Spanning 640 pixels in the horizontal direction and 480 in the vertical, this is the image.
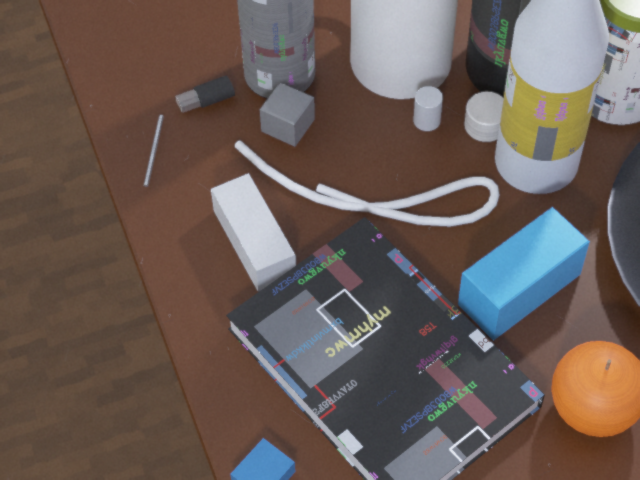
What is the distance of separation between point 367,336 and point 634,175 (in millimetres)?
226

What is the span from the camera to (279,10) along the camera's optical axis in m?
0.968

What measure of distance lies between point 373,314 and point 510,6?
22.9 cm

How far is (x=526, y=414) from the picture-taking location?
36.07 inches

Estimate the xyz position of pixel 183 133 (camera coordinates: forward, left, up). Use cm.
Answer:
(104.2, 10.0, 7.8)

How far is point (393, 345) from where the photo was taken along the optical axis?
3.033 feet

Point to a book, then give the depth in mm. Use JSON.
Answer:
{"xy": [384, 361], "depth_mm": 918}

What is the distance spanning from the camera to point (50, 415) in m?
1.722

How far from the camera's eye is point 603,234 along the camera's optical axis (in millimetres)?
990

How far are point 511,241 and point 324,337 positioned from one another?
13.8 cm

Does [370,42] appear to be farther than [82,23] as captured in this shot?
No

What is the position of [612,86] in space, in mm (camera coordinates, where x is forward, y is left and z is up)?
(1000, -205, 108)

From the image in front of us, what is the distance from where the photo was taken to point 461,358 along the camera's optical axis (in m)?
0.919

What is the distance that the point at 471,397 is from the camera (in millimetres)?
904

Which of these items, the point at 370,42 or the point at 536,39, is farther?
the point at 370,42

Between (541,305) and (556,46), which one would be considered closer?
(556,46)

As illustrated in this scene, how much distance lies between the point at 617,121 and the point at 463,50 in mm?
131

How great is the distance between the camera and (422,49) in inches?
39.81
